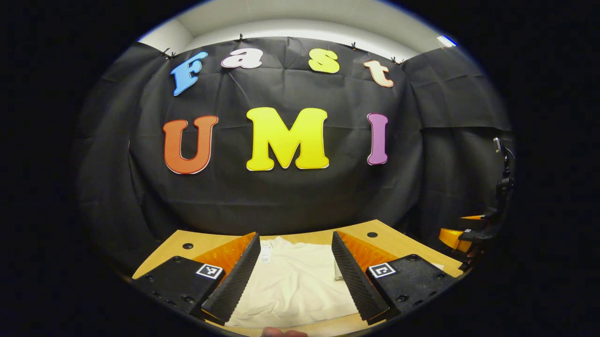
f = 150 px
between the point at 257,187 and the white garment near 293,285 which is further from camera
the point at 257,187
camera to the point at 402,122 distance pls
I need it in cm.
62.8 cm
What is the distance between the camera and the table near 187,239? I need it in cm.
44.3 cm
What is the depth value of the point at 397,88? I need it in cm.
59.0 cm
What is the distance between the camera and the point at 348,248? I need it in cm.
10.0 cm
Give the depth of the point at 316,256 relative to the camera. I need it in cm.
44.4 cm
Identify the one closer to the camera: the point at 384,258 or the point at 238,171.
the point at 384,258
